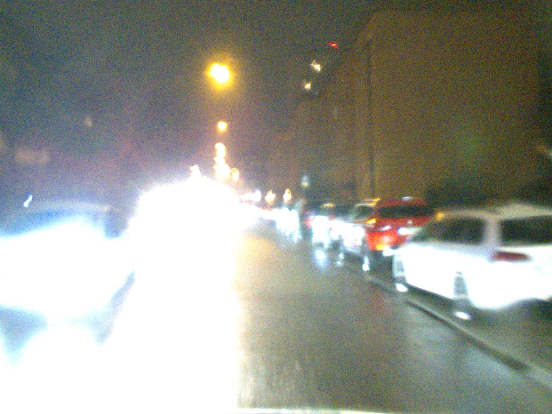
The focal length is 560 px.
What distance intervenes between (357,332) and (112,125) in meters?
20.8

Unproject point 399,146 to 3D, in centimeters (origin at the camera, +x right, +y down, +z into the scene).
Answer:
(934, -435, 4229)

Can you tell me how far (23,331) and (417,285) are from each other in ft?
19.7

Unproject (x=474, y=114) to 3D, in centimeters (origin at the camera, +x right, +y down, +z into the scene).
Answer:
(1514, -675, 4256)

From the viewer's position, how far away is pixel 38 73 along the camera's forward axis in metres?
22.7

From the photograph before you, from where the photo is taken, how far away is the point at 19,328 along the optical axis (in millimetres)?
7239

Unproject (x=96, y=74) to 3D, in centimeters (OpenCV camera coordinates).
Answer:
(-809, -570, 2500)

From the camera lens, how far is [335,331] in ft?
22.8

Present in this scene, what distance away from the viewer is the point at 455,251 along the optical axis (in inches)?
307

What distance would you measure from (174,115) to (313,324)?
4604 cm

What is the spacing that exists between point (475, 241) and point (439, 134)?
3681 centimetres

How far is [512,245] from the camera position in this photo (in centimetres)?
634

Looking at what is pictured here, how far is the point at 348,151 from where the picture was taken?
2206 inches

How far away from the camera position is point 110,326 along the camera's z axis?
22.5 feet

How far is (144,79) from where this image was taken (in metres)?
25.0

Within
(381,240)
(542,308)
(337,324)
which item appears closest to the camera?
(542,308)

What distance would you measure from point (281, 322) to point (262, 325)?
0.38 meters

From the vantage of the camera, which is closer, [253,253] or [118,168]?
[253,253]

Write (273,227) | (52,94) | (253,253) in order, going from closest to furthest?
(253,253) < (52,94) < (273,227)

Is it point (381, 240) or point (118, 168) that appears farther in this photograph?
point (118, 168)

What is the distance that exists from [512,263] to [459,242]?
152 centimetres

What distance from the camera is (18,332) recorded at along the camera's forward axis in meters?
7.19

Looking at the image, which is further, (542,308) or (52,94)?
(52,94)
